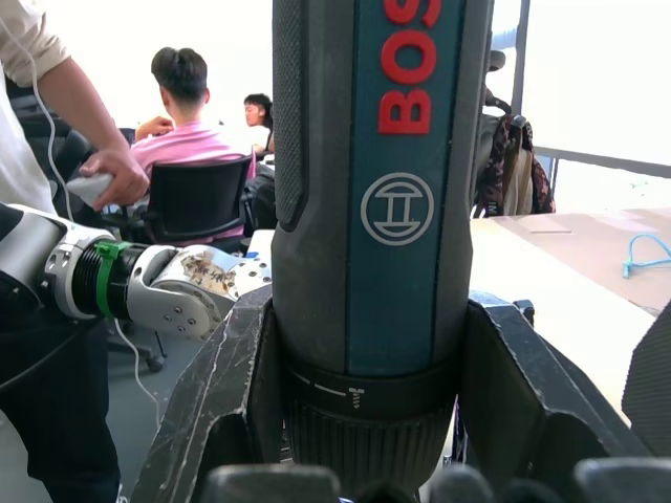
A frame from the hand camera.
- Who's closer to the camera, the spot at pixel (670, 209) or the spot at pixel (415, 121)?
- The spot at pixel (415, 121).
- which one closer to camera, the spot at pixel (599, 299) or the spot at pixel (428, 340)?
- The spot at pixel (428, 340).
- Need to know the nearer one: the spot at pixel (366, 121) or the spot at pixel (96, 176).
- The spot at pixel (366, 121).
- How far away from the viewer does the spot at pixel (345, 180) sit?
- Around 63 mm.
- I'd like to know the distance between the spot at pixel (415, 121) and the spot at pixel (599, 299).
- Around 437 mm.
